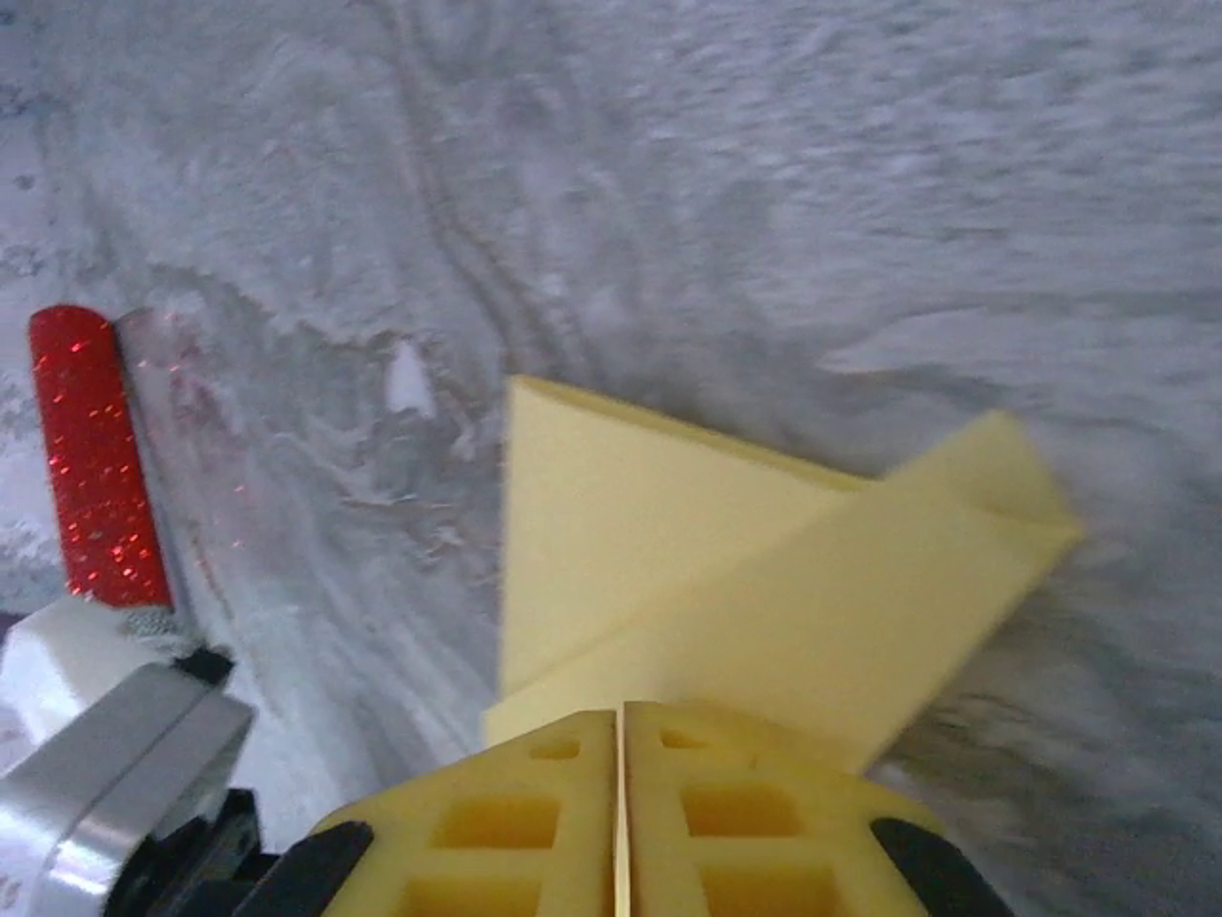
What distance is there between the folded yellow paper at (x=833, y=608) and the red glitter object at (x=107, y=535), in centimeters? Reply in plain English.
approx 36.5 centimeters
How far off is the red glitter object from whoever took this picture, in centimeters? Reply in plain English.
About 34.1 centimeters from the camera.
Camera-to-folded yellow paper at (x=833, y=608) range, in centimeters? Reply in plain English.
The camera is 8.4 centimeters from the folded yellow paper at (x=833, y=608).
